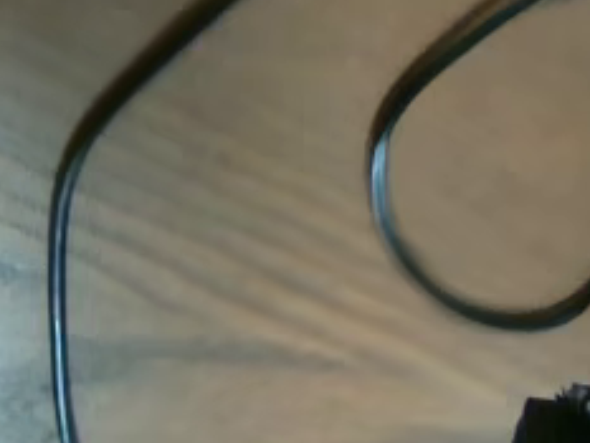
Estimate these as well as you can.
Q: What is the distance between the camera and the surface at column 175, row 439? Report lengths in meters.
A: 0.240 m
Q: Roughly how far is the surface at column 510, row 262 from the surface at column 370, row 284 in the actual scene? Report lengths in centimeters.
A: 5.0 cm
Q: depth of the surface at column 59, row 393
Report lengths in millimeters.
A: 215 mm
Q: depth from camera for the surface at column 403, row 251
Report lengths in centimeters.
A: 24.8 cm
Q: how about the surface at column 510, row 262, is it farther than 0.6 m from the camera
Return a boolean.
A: False
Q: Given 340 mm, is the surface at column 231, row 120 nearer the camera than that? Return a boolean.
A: True
